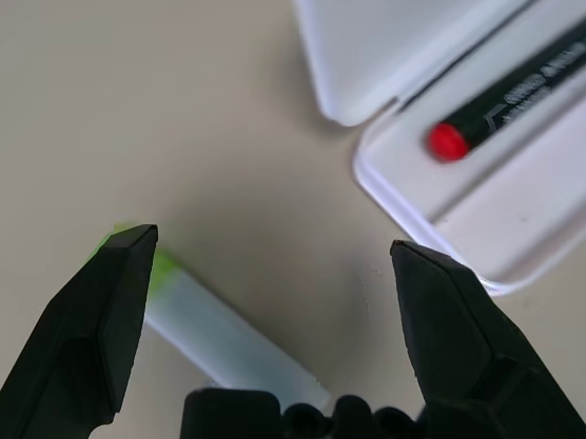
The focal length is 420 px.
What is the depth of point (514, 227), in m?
0.161
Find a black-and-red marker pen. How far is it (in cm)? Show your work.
Position in the image: (538, 77)
Opposite edges: (503, 78), (526, 110)
Span in pixels = √((526 - 503)² + (110 - 78)²) = 39 px
Actual span ≈ 1.6 cm
Depth = focal length · actual span / span in pixels = 420 · 1.6 / 39 = 17.2 cm
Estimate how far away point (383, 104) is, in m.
0.178
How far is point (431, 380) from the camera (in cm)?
9.3
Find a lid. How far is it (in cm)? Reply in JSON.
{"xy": [378, 36], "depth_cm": 15.4}
